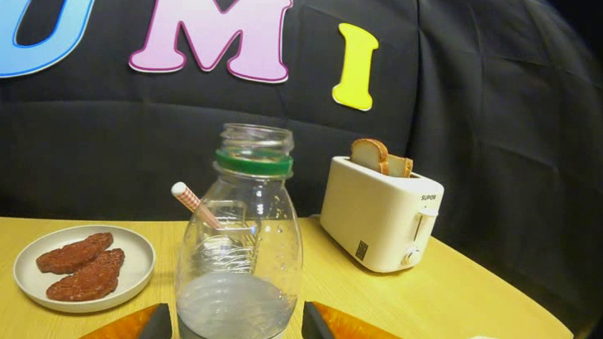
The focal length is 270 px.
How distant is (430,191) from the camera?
1.255ft

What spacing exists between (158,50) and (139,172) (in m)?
0.29

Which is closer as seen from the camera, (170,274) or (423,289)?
(170,274)

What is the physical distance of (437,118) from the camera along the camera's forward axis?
0.95m

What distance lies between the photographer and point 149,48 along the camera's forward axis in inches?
16.73

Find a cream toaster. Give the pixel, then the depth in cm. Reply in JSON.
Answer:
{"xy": [381, 218], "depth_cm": 39.0}

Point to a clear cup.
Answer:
[228, 226]

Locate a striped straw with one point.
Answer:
[194,203]

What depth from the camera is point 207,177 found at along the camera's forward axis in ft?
1.81

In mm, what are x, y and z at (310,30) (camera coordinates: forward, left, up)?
(638, -47, 429)

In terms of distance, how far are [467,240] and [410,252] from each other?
2.153 ft

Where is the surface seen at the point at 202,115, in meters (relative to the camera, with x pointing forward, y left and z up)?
(0.520, 0.196, 0.131)

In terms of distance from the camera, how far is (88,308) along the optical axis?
0.580 feet

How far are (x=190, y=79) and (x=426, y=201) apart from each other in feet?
1.63

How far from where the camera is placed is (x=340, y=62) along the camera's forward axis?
2.345ft

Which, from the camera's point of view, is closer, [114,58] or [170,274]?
[170,274]

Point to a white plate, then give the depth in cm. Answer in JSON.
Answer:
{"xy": [135, 266], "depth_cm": 29.2}

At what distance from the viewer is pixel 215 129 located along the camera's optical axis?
541mm

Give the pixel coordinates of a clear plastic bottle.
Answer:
(238, 262)

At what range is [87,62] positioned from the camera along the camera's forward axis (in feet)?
1.18

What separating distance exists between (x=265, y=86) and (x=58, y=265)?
564 millimetres

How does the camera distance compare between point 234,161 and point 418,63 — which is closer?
point 234,161
